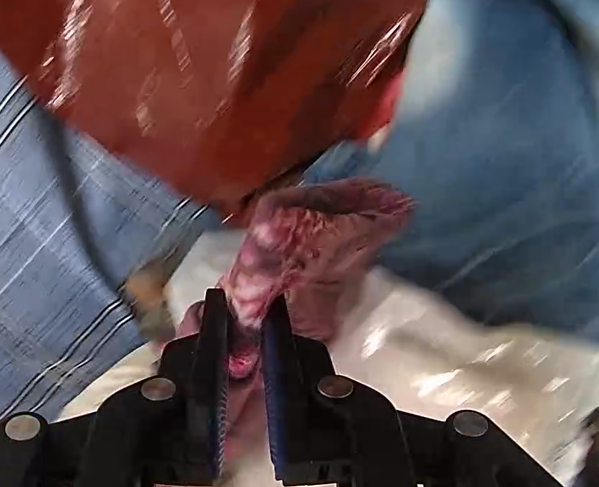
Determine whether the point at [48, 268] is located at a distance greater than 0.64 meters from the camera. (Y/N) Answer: N
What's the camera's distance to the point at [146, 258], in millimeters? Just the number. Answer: 347
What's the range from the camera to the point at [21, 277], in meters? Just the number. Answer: 0.297
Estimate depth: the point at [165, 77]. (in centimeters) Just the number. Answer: 23.2
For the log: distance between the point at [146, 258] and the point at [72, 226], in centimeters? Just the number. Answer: 6.6
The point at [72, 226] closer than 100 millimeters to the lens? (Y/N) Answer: N
